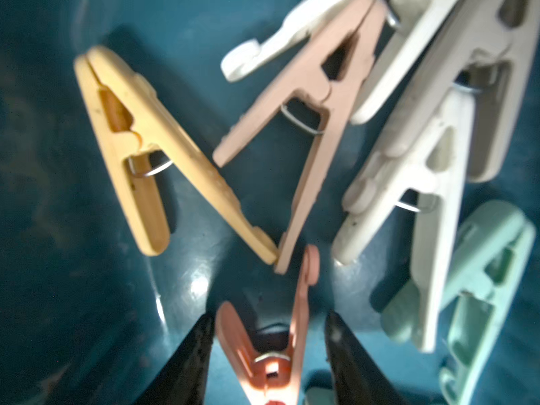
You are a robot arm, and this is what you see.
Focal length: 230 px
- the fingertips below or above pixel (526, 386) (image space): above
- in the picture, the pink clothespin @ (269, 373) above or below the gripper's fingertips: below
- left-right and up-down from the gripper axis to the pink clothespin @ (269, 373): right: 0.2 centimetres; down: 1.0 centimetres
